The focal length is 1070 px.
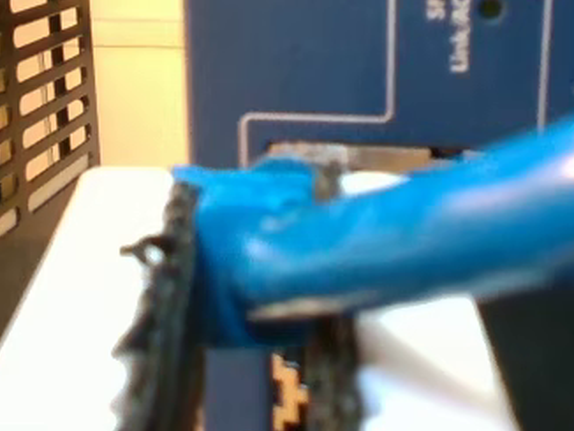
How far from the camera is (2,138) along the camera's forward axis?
0.429 m

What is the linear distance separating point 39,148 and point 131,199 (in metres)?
0.377

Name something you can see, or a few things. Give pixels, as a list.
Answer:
- cable (555, 197)

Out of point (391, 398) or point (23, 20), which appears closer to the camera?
point (391, 398)

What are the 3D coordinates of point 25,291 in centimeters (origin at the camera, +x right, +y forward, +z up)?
(-2.1, 8.7, -0.6)

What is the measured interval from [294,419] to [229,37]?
0.047 m

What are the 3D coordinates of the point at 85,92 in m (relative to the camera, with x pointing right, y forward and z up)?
(-0.098, 0.521, 0.060)

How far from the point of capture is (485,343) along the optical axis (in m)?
0.082

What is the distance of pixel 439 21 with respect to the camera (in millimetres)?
112

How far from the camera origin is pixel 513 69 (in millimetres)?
112

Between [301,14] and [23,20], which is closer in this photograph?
[301,14]

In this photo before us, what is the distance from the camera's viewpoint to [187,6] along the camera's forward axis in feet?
0.378

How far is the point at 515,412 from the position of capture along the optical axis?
0.074 metres

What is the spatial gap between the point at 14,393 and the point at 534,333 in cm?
4.0

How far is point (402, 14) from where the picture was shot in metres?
0.112

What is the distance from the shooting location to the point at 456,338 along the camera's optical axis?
83 millimetres

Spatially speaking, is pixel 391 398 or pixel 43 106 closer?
pixel 391 398
